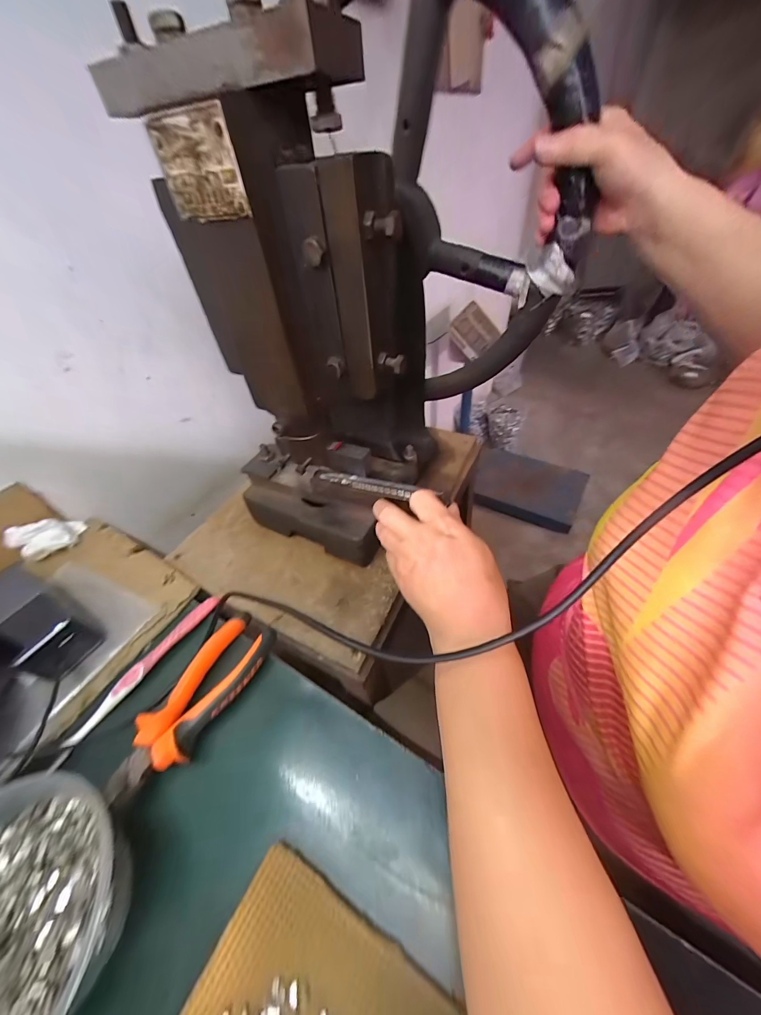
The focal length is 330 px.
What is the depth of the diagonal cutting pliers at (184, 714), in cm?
28.3
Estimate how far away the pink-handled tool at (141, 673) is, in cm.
31.7
